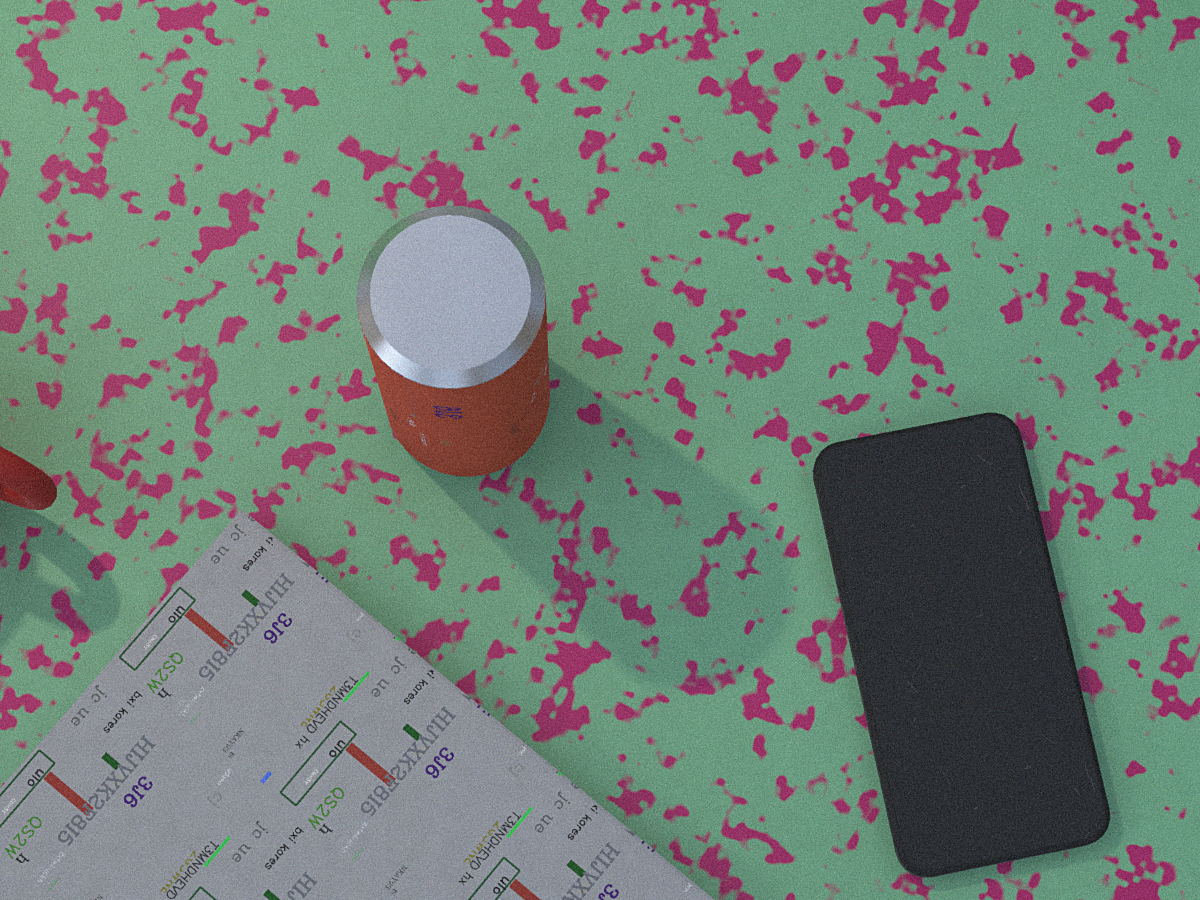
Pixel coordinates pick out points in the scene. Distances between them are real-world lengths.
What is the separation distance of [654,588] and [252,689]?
0.13m

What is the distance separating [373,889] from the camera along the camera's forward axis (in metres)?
0.90

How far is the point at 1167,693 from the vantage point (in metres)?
0.93

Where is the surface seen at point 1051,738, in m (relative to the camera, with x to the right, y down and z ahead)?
(0.142, 0.091, 0.920)

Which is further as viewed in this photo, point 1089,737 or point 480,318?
point 1089,737

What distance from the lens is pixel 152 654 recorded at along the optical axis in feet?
2.99

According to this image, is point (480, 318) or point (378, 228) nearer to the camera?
point (480, 318)

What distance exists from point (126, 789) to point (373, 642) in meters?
0.09

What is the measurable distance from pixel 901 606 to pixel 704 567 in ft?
0.21

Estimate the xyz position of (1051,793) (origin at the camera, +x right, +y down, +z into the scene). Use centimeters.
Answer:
(14.1, 10.7, 91.6)

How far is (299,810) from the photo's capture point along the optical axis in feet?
2.96

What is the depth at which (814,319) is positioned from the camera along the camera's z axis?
95.6 cm

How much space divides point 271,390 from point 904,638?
0.22 meters

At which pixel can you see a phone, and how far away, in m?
(960, 645), 0.926 m

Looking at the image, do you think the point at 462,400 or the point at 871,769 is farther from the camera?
the point at 871,769

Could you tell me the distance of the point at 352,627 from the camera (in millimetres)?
914

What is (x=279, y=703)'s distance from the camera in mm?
909

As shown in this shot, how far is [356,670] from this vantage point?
911 mm
